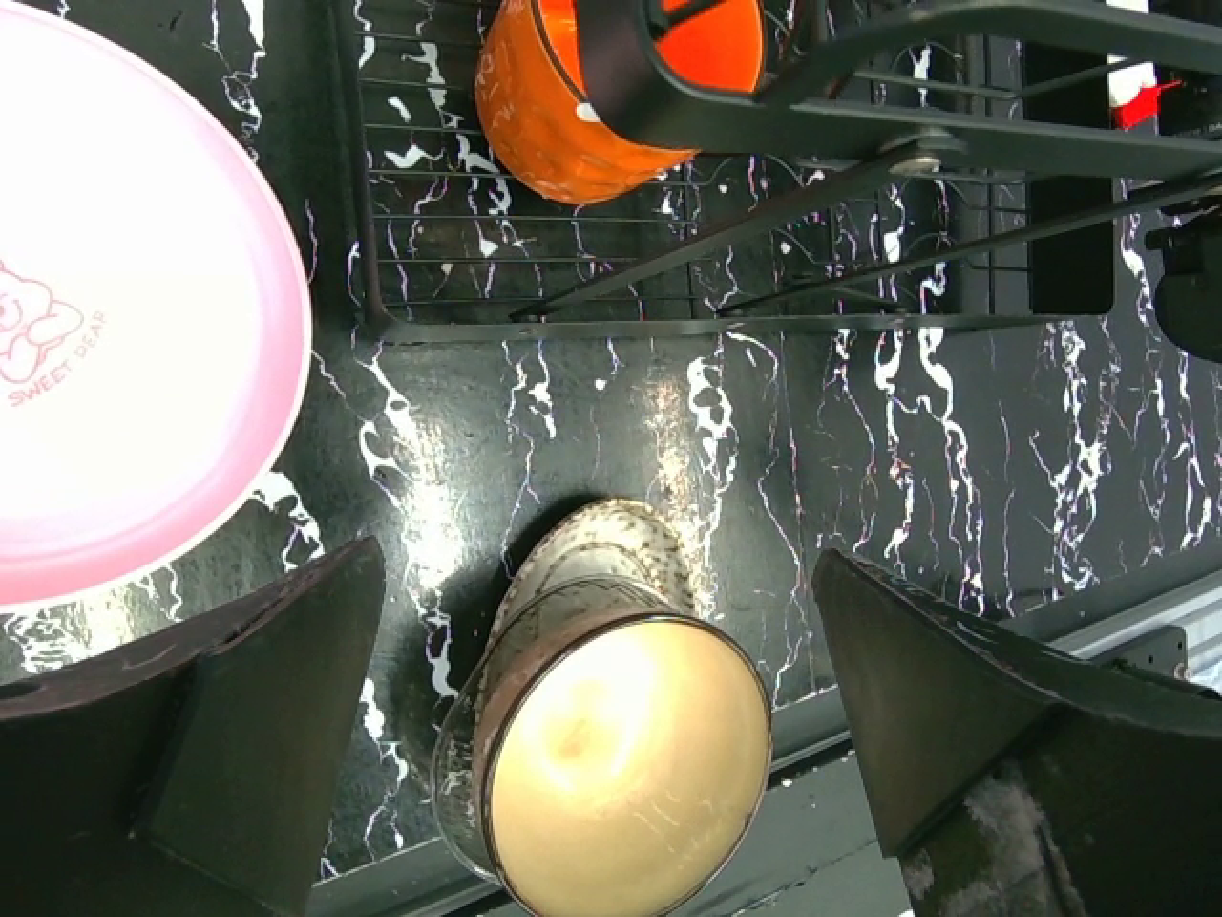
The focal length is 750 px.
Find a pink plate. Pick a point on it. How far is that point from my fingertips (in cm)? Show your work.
Where the fingertips would meet: at (604, 562), depth ≈ 14.9 cm
Pink plate: at (155, 295), depth ≈ 27.6 cm
Ahead = object depth − fingertip depth = 27.6 − 14.9 = 12.7 cm
Right of the fingertips ≈ -17.0 cm
Down from the fingertips ≈ -8.3 cm
Total distance = √(ahead² + right² + down²) = √(12.7² + (-17.0)² + (-8.3)²) = 22.8 cm
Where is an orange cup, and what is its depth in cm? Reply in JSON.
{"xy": [545, 132], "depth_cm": 27.4}
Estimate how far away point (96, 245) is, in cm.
26.8
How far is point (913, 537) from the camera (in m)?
0.46
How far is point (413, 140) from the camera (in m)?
0.32
